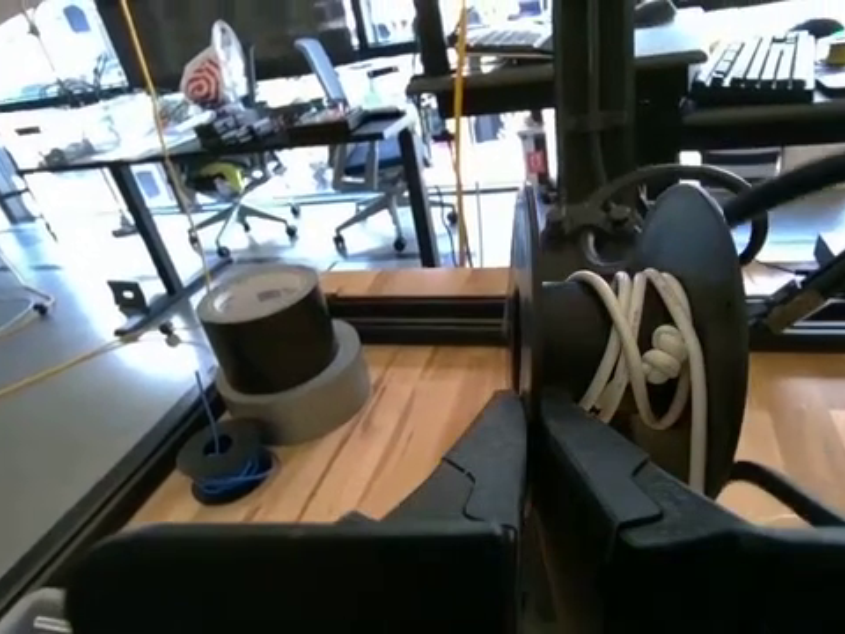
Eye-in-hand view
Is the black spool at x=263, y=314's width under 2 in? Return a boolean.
false
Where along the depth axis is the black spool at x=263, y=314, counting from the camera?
46.1 cm
